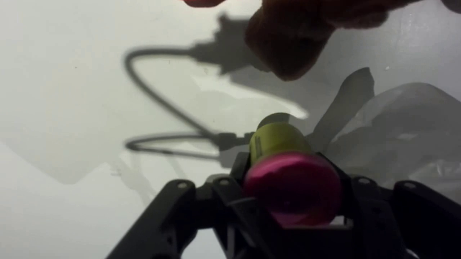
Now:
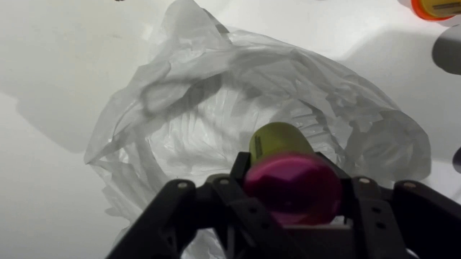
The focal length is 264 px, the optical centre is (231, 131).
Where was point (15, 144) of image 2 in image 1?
hidden
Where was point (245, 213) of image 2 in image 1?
on the gripper
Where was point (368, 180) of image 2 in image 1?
on the gripper
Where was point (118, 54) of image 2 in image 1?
hidden
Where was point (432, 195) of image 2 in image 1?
on the gripper
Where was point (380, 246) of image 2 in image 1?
on the gripper
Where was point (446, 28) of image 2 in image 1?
out of view
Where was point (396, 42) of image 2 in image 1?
out of view
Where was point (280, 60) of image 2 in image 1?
out of view
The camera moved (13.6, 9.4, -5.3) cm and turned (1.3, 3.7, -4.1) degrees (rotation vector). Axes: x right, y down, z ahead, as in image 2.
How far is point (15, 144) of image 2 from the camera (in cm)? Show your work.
Same point in image 1: hidden, so can't triangulate
Estimated depth: about 33.1 cm
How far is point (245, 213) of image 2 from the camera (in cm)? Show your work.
Same point in image 1: it moves with the camera, so can't triangulate
Estimated depth: about 9.3 cm
